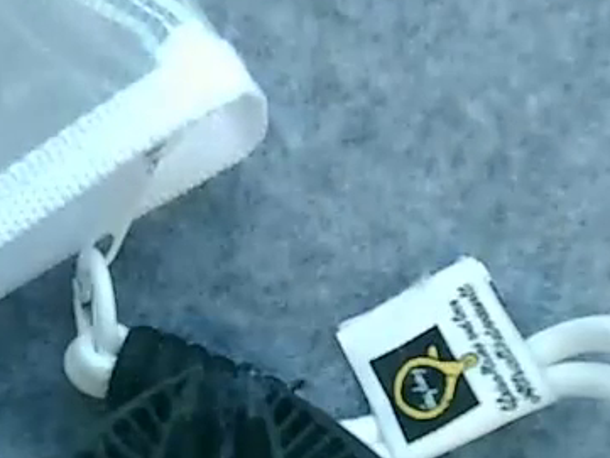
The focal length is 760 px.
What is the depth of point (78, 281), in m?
0.141
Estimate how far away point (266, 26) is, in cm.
14.9
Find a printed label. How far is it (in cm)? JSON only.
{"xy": [446, 372], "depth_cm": 13.0}
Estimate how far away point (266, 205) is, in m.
0.143
